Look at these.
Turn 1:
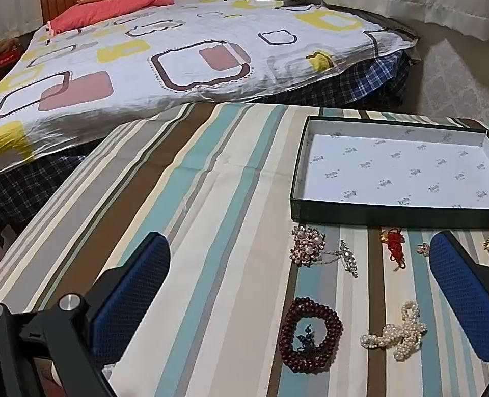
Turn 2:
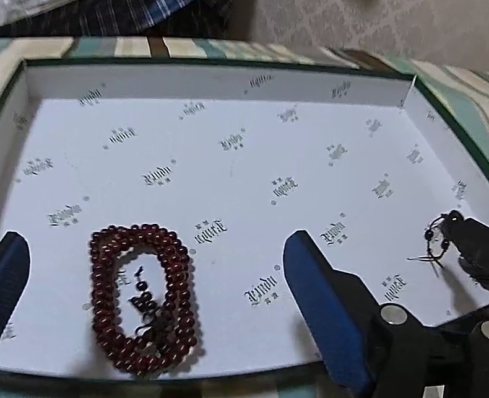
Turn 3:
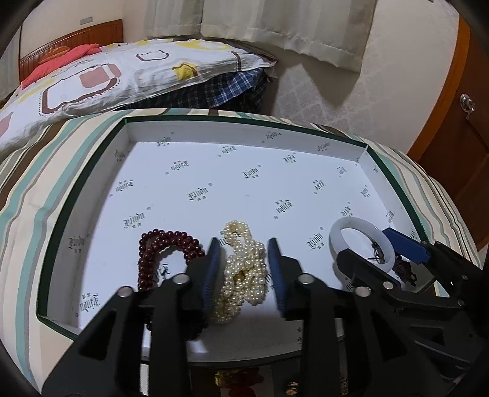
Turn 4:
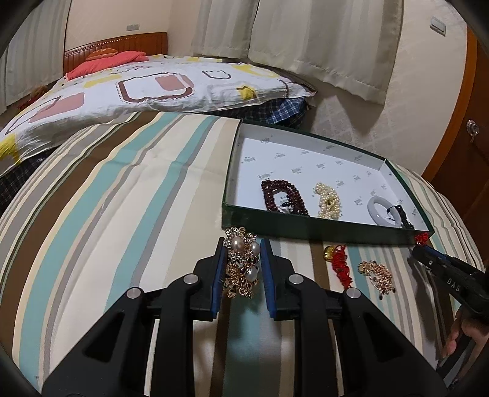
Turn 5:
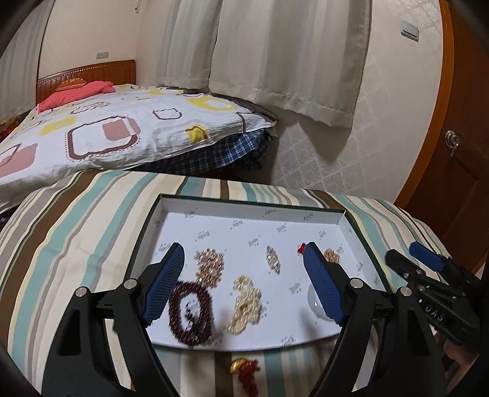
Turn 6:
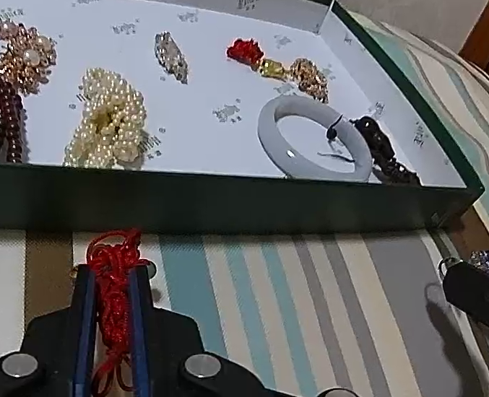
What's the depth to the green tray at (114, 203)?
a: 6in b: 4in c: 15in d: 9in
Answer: a: 6in
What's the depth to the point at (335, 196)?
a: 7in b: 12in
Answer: a: 7in
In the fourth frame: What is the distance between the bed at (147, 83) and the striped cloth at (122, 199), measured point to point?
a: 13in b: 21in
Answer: b: 21in
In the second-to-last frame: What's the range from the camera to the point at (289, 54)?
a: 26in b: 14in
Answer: a: 26in
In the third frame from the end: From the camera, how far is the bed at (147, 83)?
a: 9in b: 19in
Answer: b: 19in
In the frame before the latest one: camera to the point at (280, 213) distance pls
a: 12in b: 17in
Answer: a: 12in
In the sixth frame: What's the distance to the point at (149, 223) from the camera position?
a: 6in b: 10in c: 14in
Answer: a: 6in
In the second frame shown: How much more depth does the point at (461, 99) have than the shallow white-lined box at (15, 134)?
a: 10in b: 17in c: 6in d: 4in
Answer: c: 6in
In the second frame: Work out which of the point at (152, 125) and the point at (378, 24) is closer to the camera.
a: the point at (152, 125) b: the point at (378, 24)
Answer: a: the point at (152, 125)
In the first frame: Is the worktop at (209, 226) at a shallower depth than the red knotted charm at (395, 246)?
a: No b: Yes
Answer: a: No
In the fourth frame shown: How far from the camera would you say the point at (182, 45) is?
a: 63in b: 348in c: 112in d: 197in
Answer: a: 63in
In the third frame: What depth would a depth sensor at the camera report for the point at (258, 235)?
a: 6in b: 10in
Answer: a: 6in
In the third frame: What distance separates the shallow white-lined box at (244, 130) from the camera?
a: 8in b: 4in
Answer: a: 8in
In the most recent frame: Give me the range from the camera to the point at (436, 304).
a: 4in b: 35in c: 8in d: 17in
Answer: c: 8in
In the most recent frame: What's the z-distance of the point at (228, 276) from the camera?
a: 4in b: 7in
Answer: b: 7in
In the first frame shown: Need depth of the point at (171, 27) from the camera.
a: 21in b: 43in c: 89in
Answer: b: 43in
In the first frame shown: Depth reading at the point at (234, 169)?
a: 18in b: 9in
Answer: a: 18in
